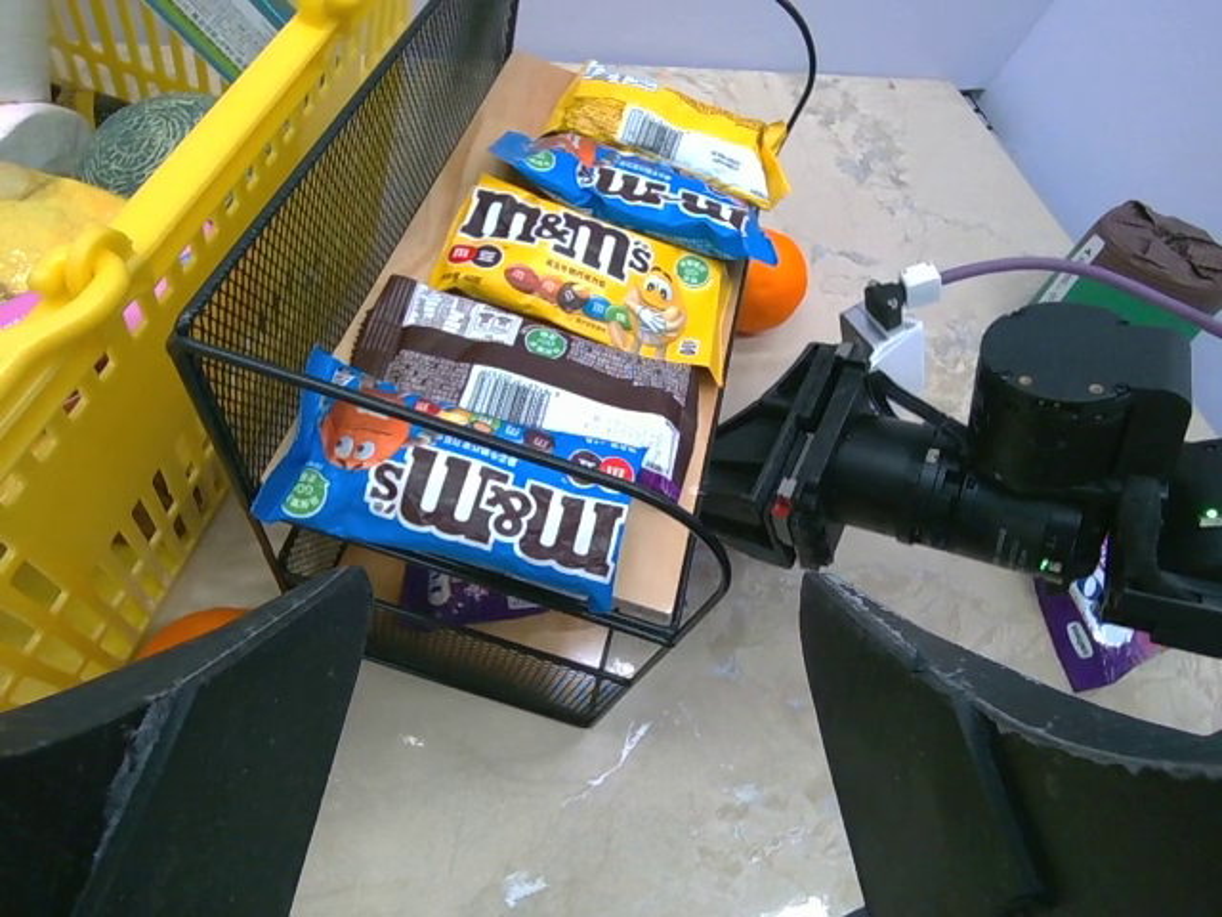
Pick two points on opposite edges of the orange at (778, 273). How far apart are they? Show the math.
Physical size ≈ 6.9 cm
Edge pixels: (764, 330), (788, 235)
Size in pixels = √((788 - 764)² + (330 - 235)²) = 98 px
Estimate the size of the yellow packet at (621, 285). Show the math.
Physical size ≈ 12.1 cm
Edge pixels: (451, 228), (722, 320)
Size in pixels = √((722 - 451)² + (320 - 228)²) = 286 px
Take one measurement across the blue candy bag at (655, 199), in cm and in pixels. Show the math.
Physical size ≈ 13.1 cm
Edge pixels: (497, 143), (769, 239)
Size in pixels = √((769 - 497)² + (239 - 143)²) = 288 px
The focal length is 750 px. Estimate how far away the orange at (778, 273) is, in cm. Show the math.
Distance from the camera = focal length · physical size / size in pixels = 750 · 6.9 / 98 = 52.8 cm
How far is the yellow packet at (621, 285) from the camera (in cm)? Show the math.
Distance from the camera = focal length · physical size / size in pixels = 750 · 12.1 / 286 = 31.7 cm
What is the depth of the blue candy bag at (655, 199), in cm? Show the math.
Distance from the camera = focal length · physical size / size in pixels = 750 · 13.1 / 288 = 34.1 cm
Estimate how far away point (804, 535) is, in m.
0.350
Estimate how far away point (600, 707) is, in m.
0.368
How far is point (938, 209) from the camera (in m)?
0.735
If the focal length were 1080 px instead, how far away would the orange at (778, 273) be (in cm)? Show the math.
Distance from the camera = focal length · physical size / size in pixels = 1080 · 6.9 / 98 = 76.0 cm
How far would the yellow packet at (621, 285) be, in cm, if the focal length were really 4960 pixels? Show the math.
Distance from the camera = focal length · physical size / size in pixels = 4960 · 12.1 / 286 = 209.8 cm
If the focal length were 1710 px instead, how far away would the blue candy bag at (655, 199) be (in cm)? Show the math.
Distance from the camera = focal length · physical size / size in pixels = 1710 · 13.1 / 288 = 77.8 cm
